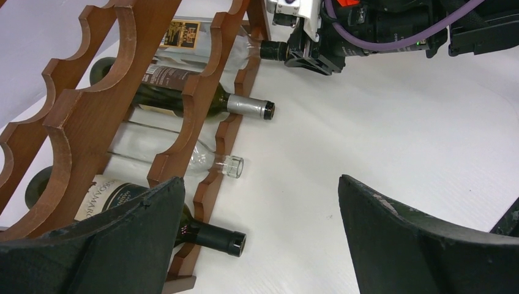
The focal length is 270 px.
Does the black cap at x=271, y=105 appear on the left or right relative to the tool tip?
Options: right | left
right

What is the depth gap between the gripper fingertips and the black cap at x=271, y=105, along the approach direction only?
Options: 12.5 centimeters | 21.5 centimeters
21.5 centimeters

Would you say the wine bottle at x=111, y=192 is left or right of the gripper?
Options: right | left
left

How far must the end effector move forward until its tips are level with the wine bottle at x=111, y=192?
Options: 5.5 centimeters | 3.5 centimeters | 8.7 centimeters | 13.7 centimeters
8.7 centimeters

